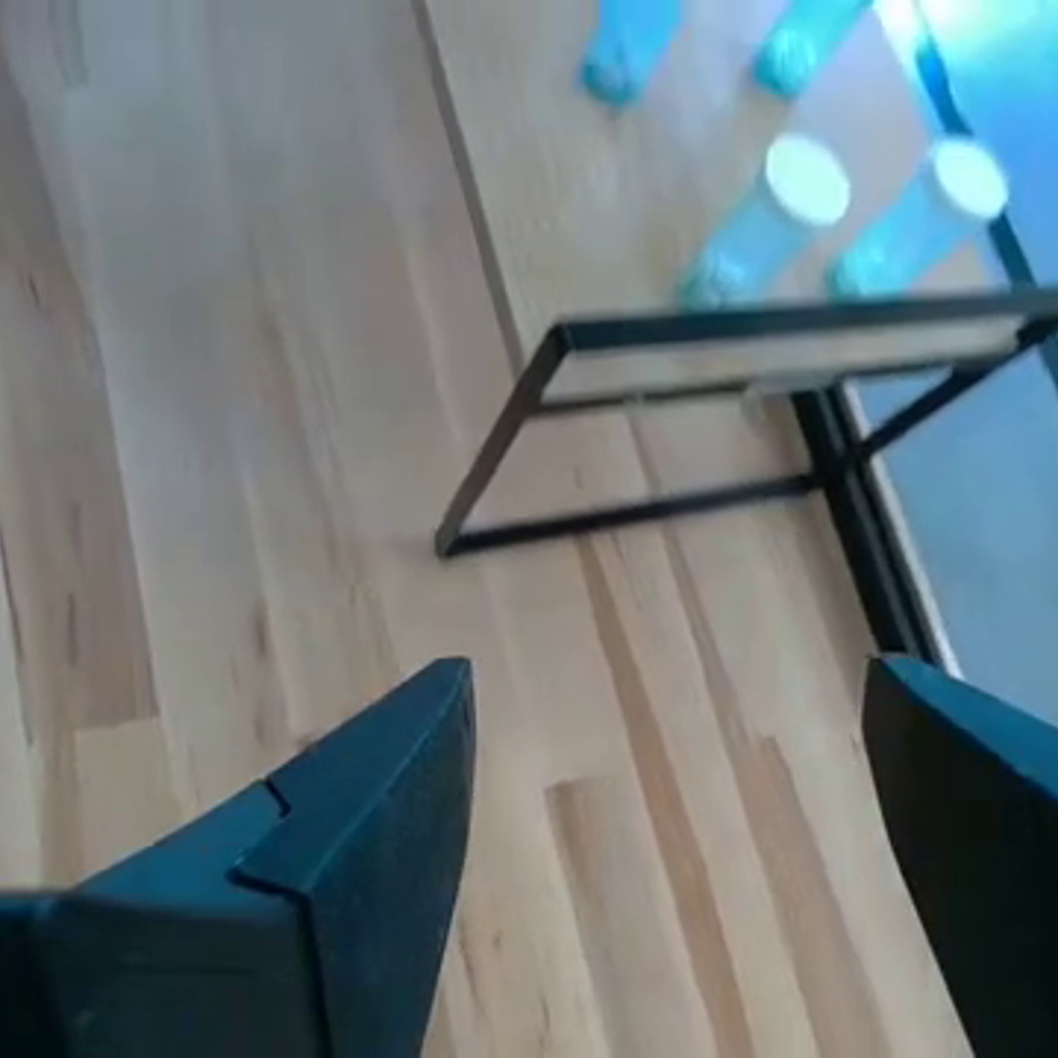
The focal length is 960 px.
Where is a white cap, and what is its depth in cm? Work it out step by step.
Pixel: (806, 180)
Edge pixels: (771, 145), (842, 216)
Size in the image = √((842 - 771)² + (216 - 145)²) = 100 px
Real size ≈ 2.7 cm
Distance = focal length · real size / size in the image = 960 · 2.7 / 100 = 25.9 cm
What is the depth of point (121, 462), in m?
0.370
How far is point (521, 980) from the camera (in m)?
0.364
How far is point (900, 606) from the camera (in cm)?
46.0
